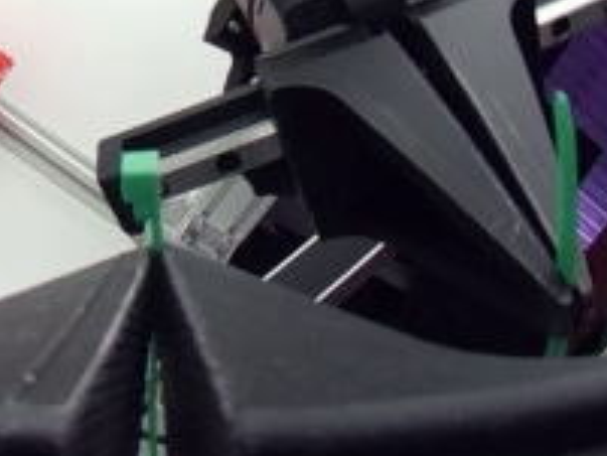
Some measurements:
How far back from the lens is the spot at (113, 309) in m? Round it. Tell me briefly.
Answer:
The depth is 0.07 m.
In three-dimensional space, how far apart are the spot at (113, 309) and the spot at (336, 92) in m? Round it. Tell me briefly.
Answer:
Somewhere around 0.09 m.
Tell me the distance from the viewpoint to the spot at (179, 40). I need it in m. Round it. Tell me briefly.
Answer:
Close to 0.79 m.
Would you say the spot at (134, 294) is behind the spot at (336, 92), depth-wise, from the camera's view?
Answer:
no
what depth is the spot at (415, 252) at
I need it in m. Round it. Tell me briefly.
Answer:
It's 0.16 m away.
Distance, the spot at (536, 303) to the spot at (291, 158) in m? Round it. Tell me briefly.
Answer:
0.07 m or so.
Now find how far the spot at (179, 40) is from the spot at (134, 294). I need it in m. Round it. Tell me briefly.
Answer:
Around 0.76 m, point to point.
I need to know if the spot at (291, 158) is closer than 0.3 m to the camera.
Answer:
yes
